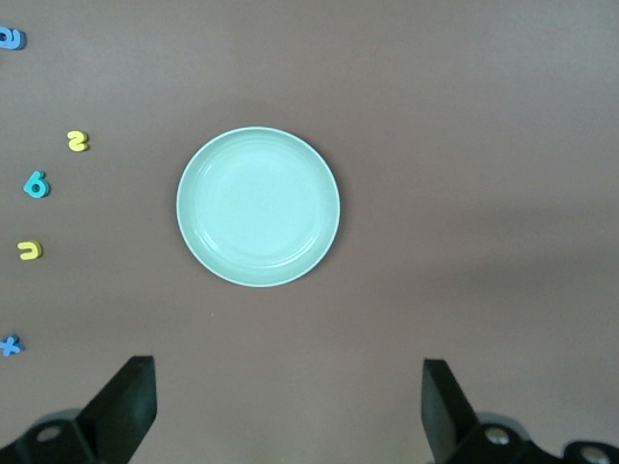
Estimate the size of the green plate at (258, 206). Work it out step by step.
Physical size ≈ 20.0 cm
Opposite edges: (176, 207), (340, 207)
Size in the image = 340 - 176 = 164 px
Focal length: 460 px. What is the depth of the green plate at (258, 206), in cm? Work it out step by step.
Depth = focal length × physical size / size in the image = 460 × 20.0 / 164 = 56.1 cm
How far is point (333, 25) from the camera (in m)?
0.54
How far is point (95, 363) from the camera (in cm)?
62.0
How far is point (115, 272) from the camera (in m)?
0.59
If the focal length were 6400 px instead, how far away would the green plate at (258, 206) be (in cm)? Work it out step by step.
Depth = focal length × physical size / size in the image = 6400 × 20.0 / 164 = 780.5 cm
